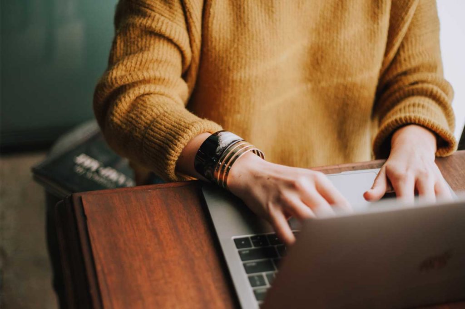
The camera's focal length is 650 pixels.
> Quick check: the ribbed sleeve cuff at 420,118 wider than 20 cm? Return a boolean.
False
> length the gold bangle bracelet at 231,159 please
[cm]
6.3
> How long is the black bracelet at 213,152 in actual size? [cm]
6.5
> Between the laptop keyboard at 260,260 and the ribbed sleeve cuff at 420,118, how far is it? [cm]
35.8
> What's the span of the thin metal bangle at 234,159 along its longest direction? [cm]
6.2
